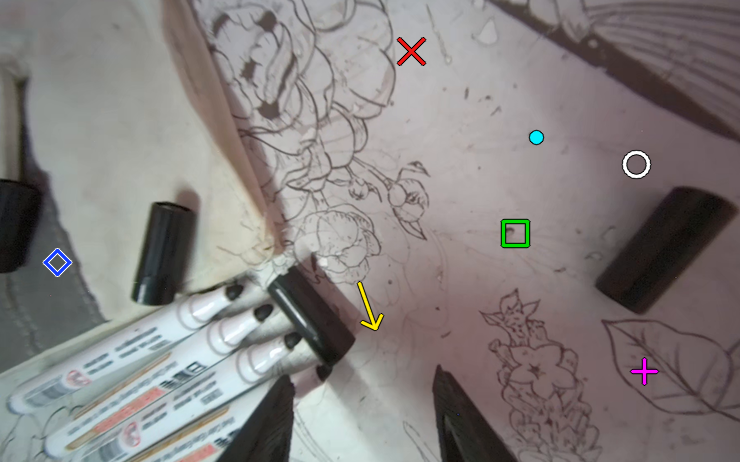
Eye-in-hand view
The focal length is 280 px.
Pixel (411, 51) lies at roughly 94 mm from the camera.
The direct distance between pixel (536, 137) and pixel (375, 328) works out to 81 mm.
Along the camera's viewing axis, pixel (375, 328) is 104 mm out.
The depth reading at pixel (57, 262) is 115 mm.
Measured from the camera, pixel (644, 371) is 93 mm away.
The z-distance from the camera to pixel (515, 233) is 94 mm.
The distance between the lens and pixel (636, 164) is 87 mm.
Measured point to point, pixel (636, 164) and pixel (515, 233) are 39 mm apart.
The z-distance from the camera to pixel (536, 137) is 91 mm.
